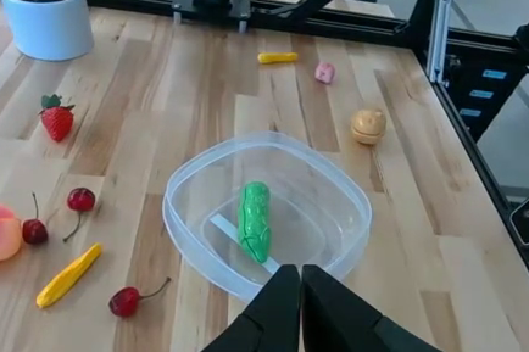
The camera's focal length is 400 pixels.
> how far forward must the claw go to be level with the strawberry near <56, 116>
Approx. 33.6 centimeters.
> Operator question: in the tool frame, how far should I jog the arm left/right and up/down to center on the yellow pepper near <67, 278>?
The in-plane displacement from the gripper axis to the yellow pepper near <67, 278> amounts to 17.8 centimeters left and 10.3 centimeters down.
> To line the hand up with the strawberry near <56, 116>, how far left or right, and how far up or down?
The offset is 24.1 centimeters left and 1.4 centimeters up.
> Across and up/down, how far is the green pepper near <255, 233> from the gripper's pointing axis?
To line the gripper up with the green pepper near <255, 233> in its own frame, it should move 2.4 centimeters left and 8.1 centimeters down.
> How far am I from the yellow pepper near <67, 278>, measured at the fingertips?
Close to 28.1 centimeters.
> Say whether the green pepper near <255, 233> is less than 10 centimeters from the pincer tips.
No
